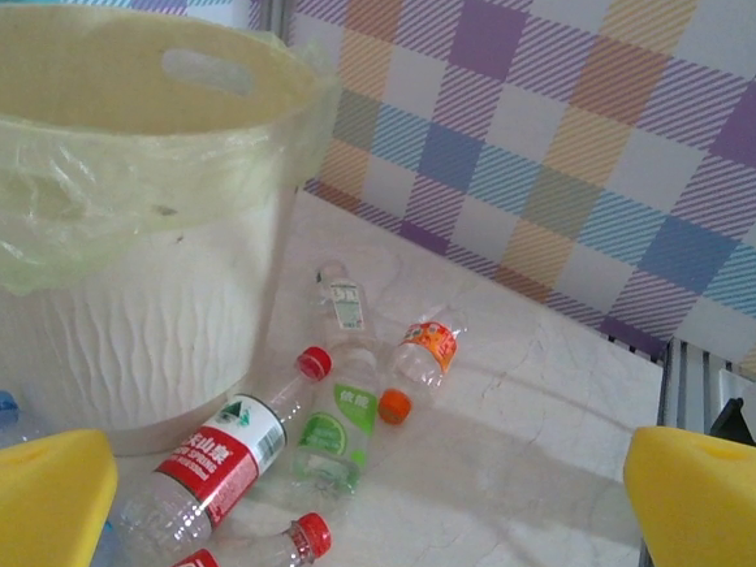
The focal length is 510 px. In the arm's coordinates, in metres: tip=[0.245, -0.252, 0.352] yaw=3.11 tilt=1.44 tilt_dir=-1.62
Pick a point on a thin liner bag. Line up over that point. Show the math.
Thin liner bag: at (73, 210)
Where the gripper would land: below the image
Offset right in the image ≈ -0.143 m
Offset up in the image ≈ 0.178 m
Image right, in the arm's axes = (cos(yaw), sin(yaw)) = (cos(3.11), sin(3.11)) = (-1.000, 0.032)
Image up, in the arm's axes = (-sin(yaw), cos(yaw)) = (-0.032, -1.000)
Move = offset right · image right + offset up · image up = -0.143 · (-1.000, 0.032) + 0.178 · (-0.032, -1.000) = (0.137, -0.183) m
New position = tip + move = (0.245, -0.252) + (0.137, -0.183) = (0.382, -0.435) m
Length of the move = √(0.137² + (-0.183)²) = 0.229 m
Lined up before moving (within 0.02 m)? 0.229 ≥ 0.02, so no
